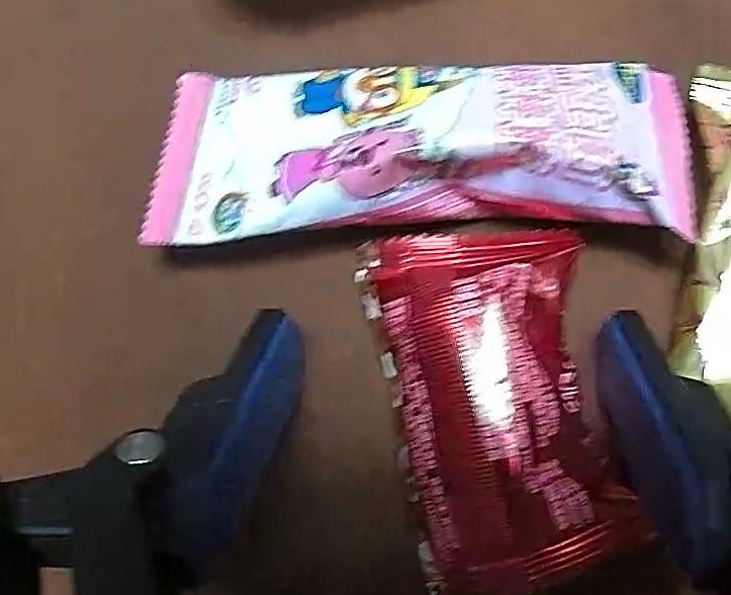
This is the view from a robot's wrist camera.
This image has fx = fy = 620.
Input: Give the depth of pixel column 612, row 144 relative to the camera. A rough figure will do. Tell me briefly.
Output: Looks like 0.12m.
Input: What distance separates pixel column 0, row 287 from the camera? A rough figure will do. Tell me briefly.
Output: Depth: 0.15m.
Input: Estimate the camera's range to pixel column 229, row 51. A rough figure will do. Answer in a sentence.
Output: Pixel column 229, row 51 sits about 0.16m away.
Input: Where along the depth axis is pixel column 491, row 78, counting from the camera? A rough figure will do. Tell me briefly.
Output: 0.13m.
Input: In this picture, how far from the camera is pixel column 231, row 268? A rough figure will do. Tell me briefly.
Output: About 0.14m from the camera.
Input: Work out how far pixel column 482, row 26 is from the camera's viewpoint. A rough figure will do. Tell me briefly.
Output: About 0.15m.
Input: how far away is pixel column 723, row 559 from the camera in this shot
A rough figure will do. Tell me briefly.
Output: 0.07m.
